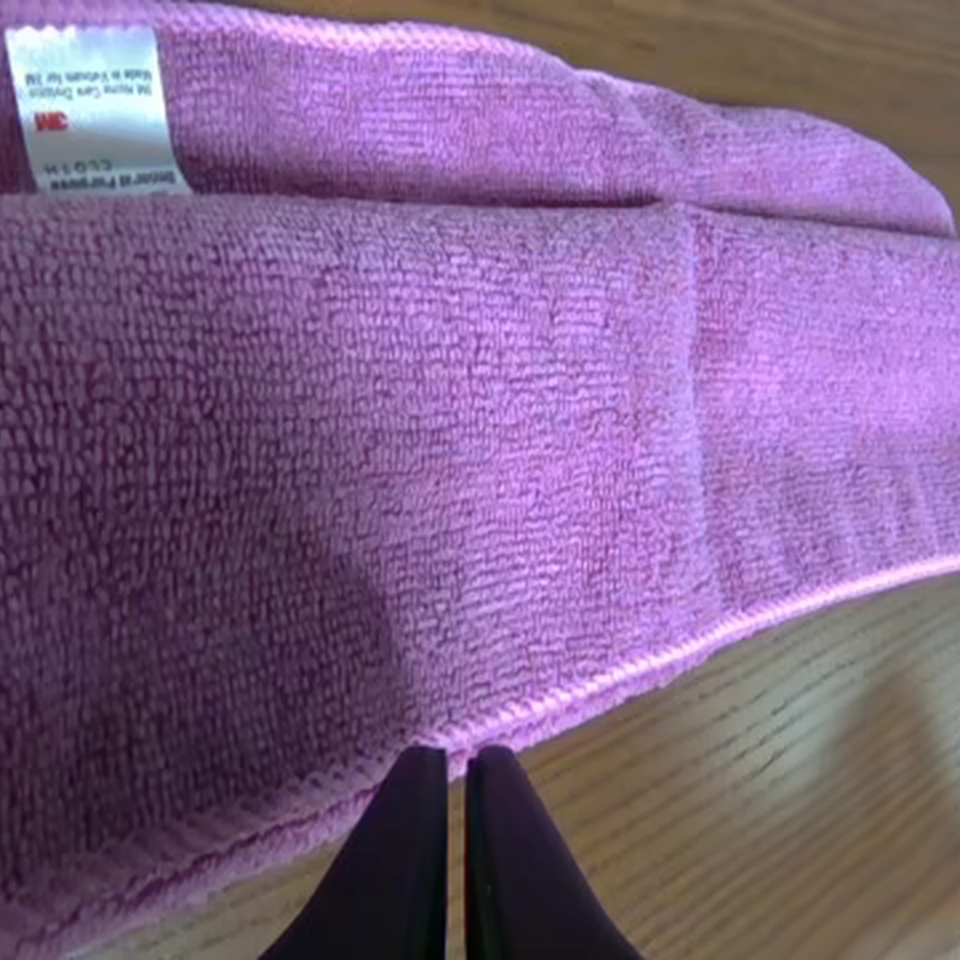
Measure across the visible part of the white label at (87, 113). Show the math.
Physical span ≈ 1.9 cm
Edge pixels: (22, 127), (163, 98)
Span in the image = √((163 − 22)² + (127 − 98)²) = 144 px
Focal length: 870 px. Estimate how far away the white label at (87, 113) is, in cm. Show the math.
Depth = focal length × physical span / span in the image = 870 × 1.9 / 144 = 11.5 cm
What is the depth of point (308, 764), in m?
0.098
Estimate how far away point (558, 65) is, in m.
0.161
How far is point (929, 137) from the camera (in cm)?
28.2
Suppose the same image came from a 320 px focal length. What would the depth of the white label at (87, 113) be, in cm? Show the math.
Depth = focal length × physical span / span in the image = 320 × 1.9 / 144 = 4.2 cm
